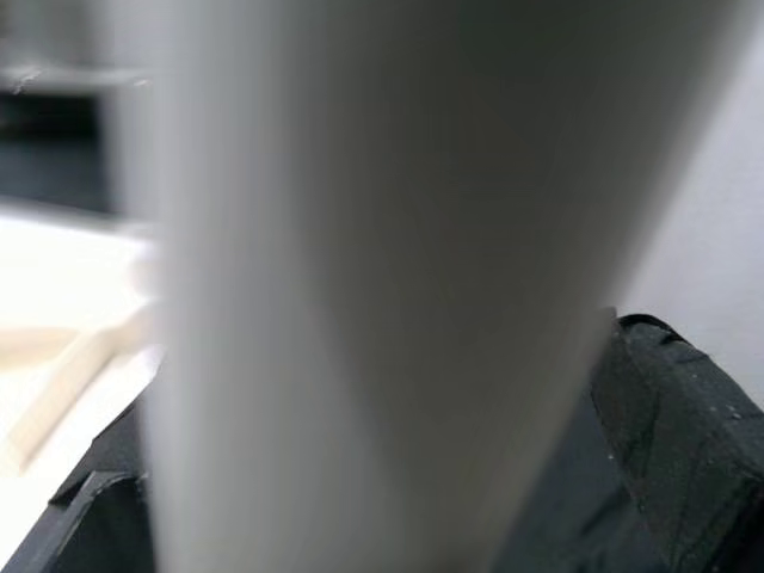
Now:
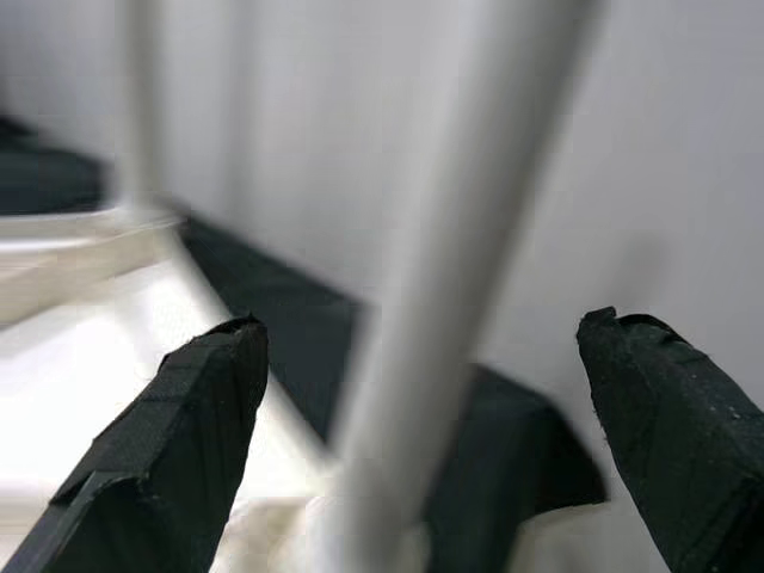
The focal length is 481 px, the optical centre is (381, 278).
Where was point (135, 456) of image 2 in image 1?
on the gripper
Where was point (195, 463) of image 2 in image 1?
on the gripper
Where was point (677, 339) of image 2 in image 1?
on the gripper
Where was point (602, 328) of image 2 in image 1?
on the gripper
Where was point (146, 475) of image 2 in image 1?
on the gripper
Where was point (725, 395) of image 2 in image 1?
on the gripper
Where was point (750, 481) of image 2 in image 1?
on the gripper
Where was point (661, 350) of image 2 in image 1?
on the gripper
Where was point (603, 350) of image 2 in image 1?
on the gripper
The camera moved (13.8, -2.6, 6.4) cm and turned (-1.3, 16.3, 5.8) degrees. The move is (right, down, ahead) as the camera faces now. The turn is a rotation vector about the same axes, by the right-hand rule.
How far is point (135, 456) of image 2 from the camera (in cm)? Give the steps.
Match in image 1: it moves with the camera, so can't triangulate
Estimated depth ≈ 5.8 cm
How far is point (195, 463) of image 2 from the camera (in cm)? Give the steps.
Match in image 1: it moves with the camera, so can't triangulate
Estimated depth ≈ 6.7 cm
